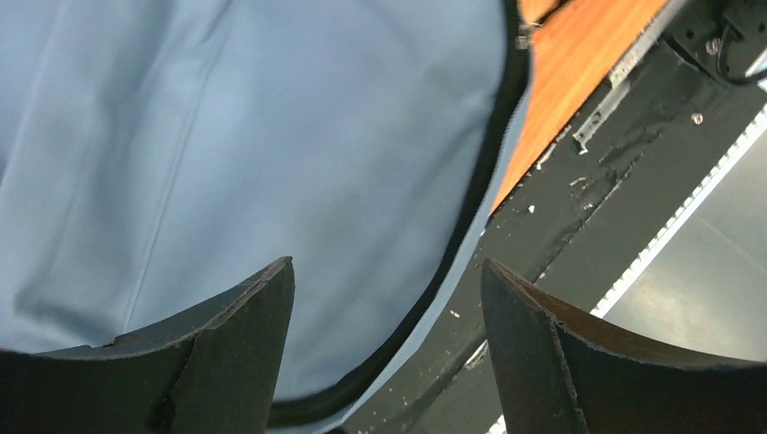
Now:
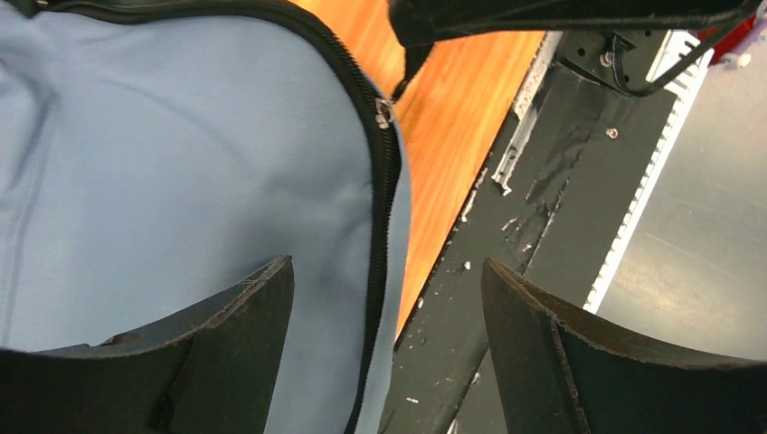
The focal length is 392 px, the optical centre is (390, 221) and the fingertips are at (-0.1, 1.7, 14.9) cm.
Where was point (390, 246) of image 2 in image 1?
[501, 156]
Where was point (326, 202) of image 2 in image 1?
[458, 104]
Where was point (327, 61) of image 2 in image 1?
out of view
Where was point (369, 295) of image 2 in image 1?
[469, 191]
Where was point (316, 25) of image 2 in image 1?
out of view
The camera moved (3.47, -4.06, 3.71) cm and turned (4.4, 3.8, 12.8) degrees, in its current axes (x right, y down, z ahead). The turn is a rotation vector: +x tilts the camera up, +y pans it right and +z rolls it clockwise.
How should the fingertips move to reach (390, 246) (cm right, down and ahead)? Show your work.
In image 1: (501, 156)
Lens distortion: small
Without the rotation = (501, 156) rotated by (-4.4, -3.8, -12.8) degrees = (459, 168)
Parallax in y = 168 − 246 = -78 px
Pixels from centre = 168 − 221 = -53 px
Depth = (focal length × move down − pixels from centre × move ahead) ÷ parallax = (392 × (-4.06) − (-53) × 3.71) ÷ (-78) = (-1591.52 − (-196.63)) ÷ (-78) = -1394.89 ÷ (-78) = 17.9 cm
Right of the camera = (x − centre x) × depth ÷ focal length = (390 − 390) × 17.9 ÷ 392 = 0.0 cm
Down from the camera = (y − centre y) × depth ÷ focal length = (246 − 221) × 17.9 ÷ 392 = 1.1 cm
Offset = (right, down, depth) − fingertips = (0.0, 1.1, 17.9) − (-0.1, 1.7, 14.9) = (0.1, -0.6, 3.0) cm
Would the fingertips close on that exact spot? no
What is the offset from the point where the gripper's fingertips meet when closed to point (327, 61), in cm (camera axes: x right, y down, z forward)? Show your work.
In image 1: out of view, so can't triangulate
Estimated depth ≈ 15.1 cm
Right of the camera = (x − centre x) × depth ÷ focal length = (327 − 390) × 15.1 ÷ 392 = -2.4 cm
Down from the camera = (y − centre y) × depth ÷ focal length = (61 − 221) × 15.1 ÷ 392 = -6.2 cm
Offset = (right, down, depth) − fingertips = (-2.4, -6.2, 15.1) − (-0.1, 1.7, 14.9) = (-2.3, -7.9, 0.2) cm
Would the fingertips close on that exact spot? no
